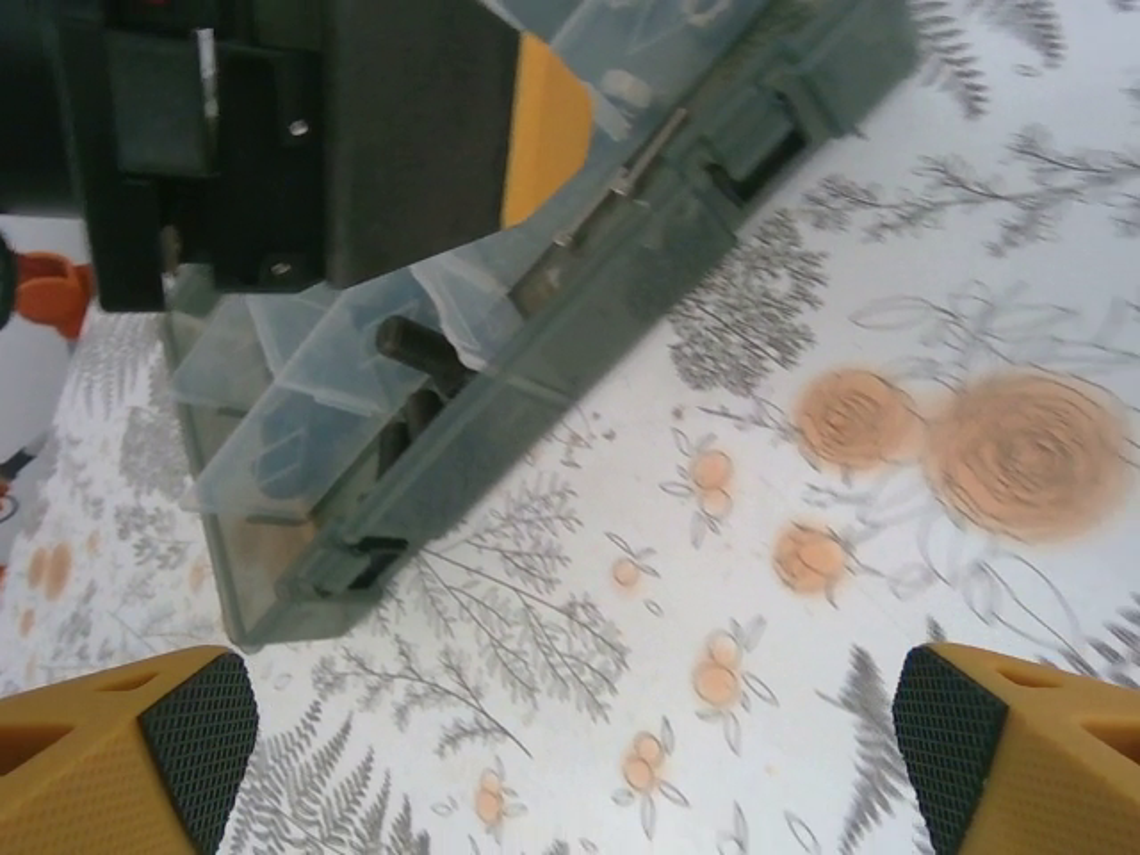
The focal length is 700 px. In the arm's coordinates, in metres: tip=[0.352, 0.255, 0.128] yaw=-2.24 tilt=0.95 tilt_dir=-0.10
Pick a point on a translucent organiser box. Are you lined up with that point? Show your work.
Translucent organiser box: at (659, 66)
Spot straight below the gripper: (838, 658)
Offset right in the picture ~ -0.028 m
Offset up in the picture ~ 0.185 m
Picture right, in the arm's axes = (cos(yaw), sin(yaw)) = (cos(-2.24), sin(-2.24)) = (-0.620, -0.784)
Picture up, in the arm's axes = (-sin(yaw), cos(yaw)) = (0.784, -0.620)
Move = offset right * picture right + offset up * picture up = -0.028 * (-0.620, -0.784) + 0.185 * (0.784, -0.620) = (0.162, -0.093) m
New position = tip + move = (0.352, 0.255) + (0.162, -0.093) = (0.514, 0.162) m
Distance to move = sqrt(0.162**2 + (-0.093)**2) = 0.187 m
Lined up (within 0.02 m)? 0.187 >= 0.02, so no
